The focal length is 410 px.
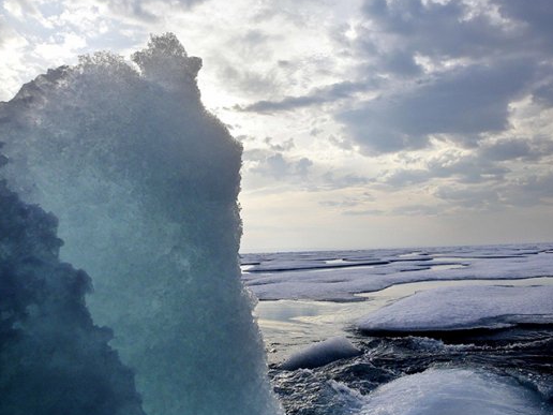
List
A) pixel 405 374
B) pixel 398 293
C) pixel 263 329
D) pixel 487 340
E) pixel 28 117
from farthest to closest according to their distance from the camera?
pixel 398 293 → pixel 263 329 → pixel 487 340 → pixel 405 374 → pixel 28 117

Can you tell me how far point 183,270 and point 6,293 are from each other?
1257mm

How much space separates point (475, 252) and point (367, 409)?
70.6 meters

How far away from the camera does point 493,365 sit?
7262mm

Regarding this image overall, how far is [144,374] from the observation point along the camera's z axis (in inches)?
120

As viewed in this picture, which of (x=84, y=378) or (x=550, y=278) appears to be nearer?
(x=84, y=378)

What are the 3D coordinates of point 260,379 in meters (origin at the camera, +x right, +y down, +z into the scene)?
(-0.14, 1.56, 3.67)

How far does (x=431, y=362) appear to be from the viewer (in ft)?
25.0

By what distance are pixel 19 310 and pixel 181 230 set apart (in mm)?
1330

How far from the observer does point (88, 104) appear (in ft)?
11.5

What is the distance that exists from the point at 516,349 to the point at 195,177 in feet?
26.4

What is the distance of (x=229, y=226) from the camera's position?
3.85m

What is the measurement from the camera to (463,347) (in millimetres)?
8589

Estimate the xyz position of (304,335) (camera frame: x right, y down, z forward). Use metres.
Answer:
(0.78, 3.49, 11.05)

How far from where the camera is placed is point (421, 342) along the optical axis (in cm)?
923

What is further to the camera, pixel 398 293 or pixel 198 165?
pixel 398 293

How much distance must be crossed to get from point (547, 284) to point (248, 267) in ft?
107

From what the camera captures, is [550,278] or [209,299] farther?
[550,278]

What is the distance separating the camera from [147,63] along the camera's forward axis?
3937 mm

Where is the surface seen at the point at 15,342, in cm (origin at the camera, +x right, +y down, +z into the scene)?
(-170, 88, 265)

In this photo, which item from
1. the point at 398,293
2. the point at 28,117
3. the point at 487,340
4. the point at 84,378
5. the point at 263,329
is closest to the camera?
the point at 84,378

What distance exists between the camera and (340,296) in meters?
18.2

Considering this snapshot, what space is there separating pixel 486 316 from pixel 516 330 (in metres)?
1.47
